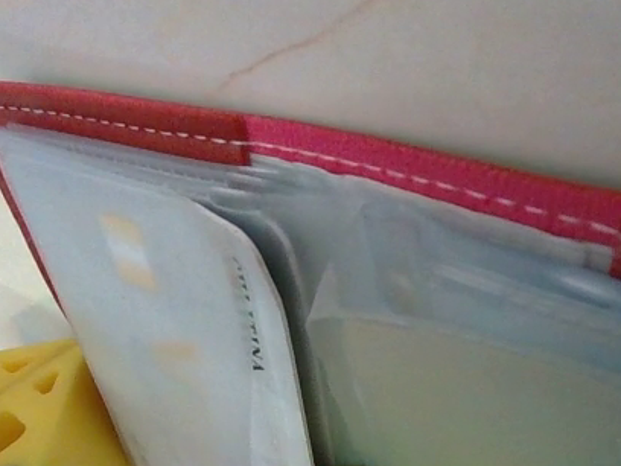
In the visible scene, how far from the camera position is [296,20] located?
0.06 metres

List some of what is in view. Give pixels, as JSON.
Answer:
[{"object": "clear sleeves", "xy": [515, 376]}]

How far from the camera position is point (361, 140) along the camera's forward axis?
0.06 m

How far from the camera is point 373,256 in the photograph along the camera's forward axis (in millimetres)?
73

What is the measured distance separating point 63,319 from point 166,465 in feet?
0.16

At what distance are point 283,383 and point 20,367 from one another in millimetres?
76

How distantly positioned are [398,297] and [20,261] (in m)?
0.11

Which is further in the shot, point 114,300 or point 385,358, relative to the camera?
point 114,300

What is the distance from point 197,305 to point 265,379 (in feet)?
0.05

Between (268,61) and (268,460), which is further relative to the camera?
(268,460)

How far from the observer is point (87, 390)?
0.13 metres

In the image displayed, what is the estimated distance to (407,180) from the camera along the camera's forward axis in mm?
65

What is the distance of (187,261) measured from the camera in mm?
88

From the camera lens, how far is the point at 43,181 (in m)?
0.10

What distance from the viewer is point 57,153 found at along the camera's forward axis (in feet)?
0.31

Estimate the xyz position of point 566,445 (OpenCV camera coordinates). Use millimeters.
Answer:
(31, 25, 67)

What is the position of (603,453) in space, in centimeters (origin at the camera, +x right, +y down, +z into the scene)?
(3.4, 2.5, 6.4)

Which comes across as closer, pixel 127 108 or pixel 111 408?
pixel 127 108
